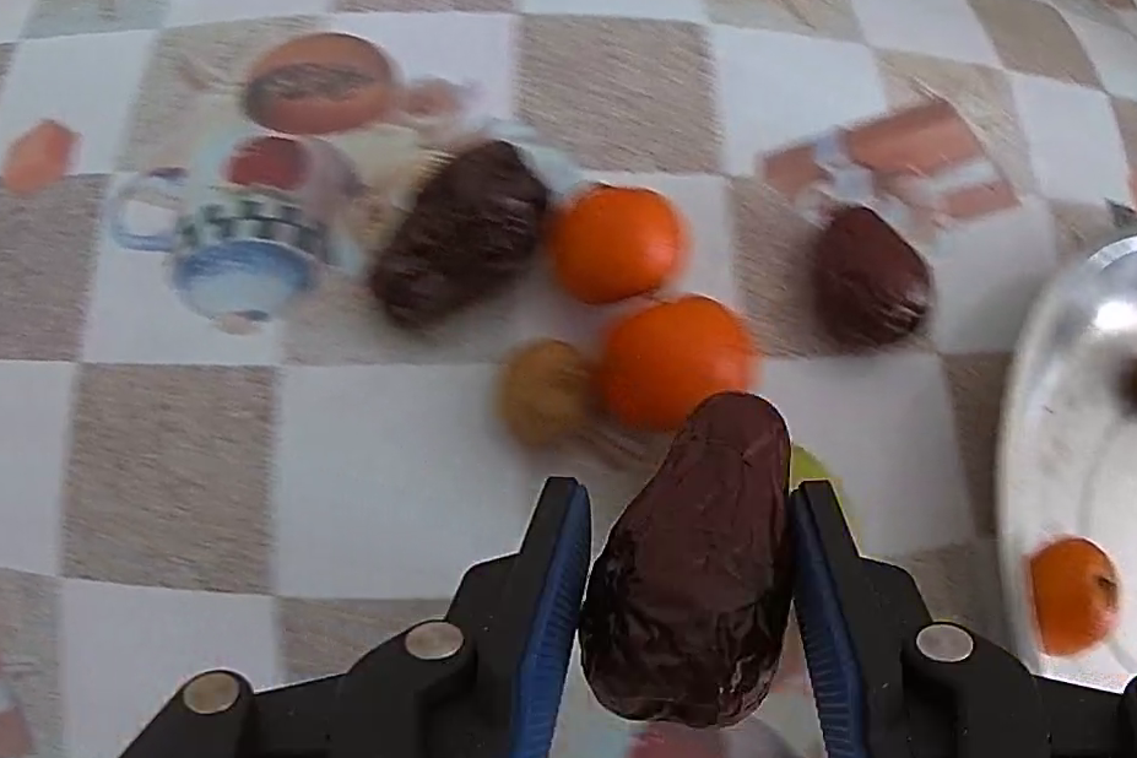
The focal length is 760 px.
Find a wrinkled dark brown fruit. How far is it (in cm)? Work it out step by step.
Pixel: (471, 231)
Opposite edges: (379, 301), (535, 176)
Apparent size = sqrt((535 - 379)**2 + (301 - 176)**2) = 200 px
True size ~ 5.3 cm
Depth = focal length * true size / apparent size = 760 * 5.3 / 200 = 20.1 cm
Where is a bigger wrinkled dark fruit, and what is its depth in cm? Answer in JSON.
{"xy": [682, 624], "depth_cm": 9.7}
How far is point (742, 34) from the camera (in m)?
0.27
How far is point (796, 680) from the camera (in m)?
0.19
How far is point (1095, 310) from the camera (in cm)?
25.2
